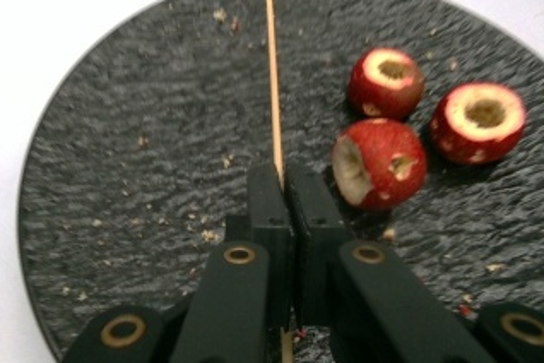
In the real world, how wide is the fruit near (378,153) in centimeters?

3.0 centimeters

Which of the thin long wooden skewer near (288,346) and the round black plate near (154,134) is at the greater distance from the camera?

the round black plate

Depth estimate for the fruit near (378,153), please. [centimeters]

11.2 centimeters

